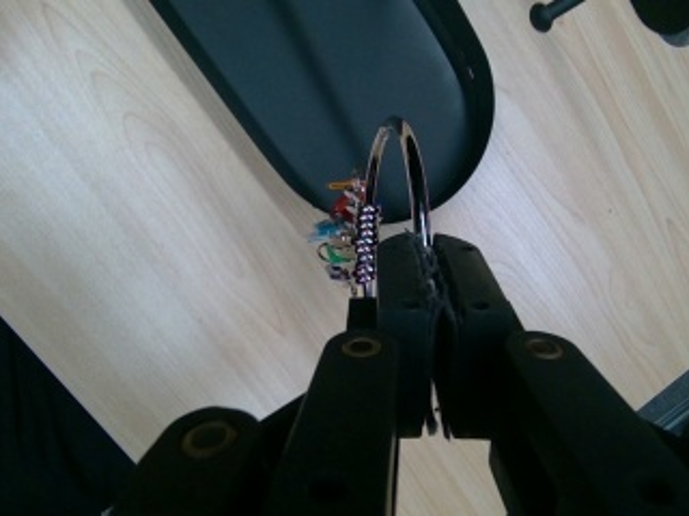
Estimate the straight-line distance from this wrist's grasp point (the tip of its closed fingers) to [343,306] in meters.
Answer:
0.22

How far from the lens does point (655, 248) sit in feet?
1.17

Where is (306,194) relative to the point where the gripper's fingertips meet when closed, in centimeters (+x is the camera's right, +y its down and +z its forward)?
(-4.3, -5.2, 21.0)

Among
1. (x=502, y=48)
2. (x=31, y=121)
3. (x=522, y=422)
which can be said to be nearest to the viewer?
(x=522, y=422)

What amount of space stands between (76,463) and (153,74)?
29.4 cm

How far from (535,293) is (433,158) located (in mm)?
130

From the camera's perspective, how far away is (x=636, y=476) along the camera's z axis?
46 millimetres

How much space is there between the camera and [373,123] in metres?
0.32

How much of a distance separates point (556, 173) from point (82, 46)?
32.8 centimetres

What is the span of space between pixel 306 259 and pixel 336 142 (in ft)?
0.27

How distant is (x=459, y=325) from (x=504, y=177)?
28.3 centimetres

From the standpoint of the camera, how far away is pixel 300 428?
2.28 inches

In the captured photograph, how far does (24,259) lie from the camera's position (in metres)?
0.31

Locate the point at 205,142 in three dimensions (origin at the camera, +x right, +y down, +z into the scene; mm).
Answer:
(-89, -75, 313)

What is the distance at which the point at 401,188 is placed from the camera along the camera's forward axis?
0.33m

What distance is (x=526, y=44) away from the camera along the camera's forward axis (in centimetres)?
32.8

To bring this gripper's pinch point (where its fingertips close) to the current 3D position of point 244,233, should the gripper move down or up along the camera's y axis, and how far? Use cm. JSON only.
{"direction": "up", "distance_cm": 2.5}

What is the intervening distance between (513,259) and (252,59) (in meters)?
0.23

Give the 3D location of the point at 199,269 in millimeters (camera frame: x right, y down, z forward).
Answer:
(-96, 8, 321)

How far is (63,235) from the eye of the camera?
312 mm

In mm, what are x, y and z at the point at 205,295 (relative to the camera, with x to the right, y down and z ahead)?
(-93, 25, 324)

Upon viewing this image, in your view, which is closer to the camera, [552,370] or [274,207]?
[552,370]

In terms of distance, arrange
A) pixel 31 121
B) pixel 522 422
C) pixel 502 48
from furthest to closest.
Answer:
1. pixel 502 48
2. pixel 31 121
3. pixel 522 422

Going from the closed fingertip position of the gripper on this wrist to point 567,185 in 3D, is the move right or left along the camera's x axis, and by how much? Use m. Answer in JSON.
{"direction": "right", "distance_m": 0.151}

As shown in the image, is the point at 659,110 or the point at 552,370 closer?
the point at 552,370

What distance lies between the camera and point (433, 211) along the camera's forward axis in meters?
0.33

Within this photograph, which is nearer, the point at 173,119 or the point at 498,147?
the point at 173,119
